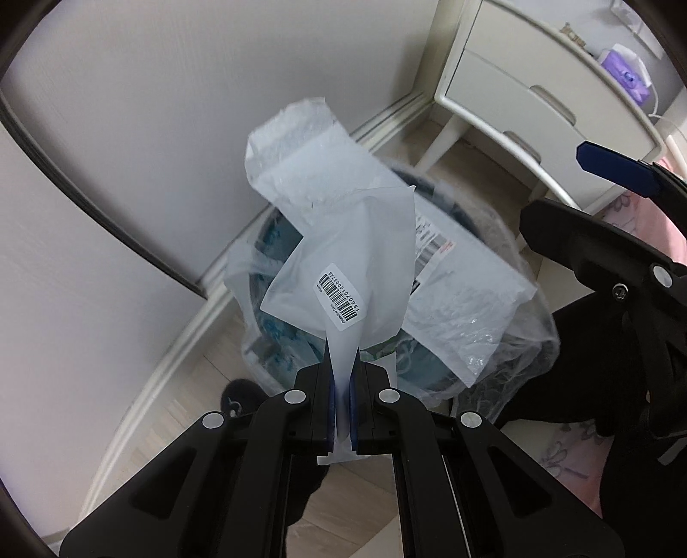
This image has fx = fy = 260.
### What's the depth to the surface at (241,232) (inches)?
Roughly 16.3 inches.

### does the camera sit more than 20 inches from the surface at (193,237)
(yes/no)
no

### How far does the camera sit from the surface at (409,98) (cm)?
Roughly 60.9 centimeters.

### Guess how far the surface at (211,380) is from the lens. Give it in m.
Roughly 0.481 meters.

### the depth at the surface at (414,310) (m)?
The depth is 0.227 meters.

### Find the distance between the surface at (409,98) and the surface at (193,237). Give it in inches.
About 26.4 inches.

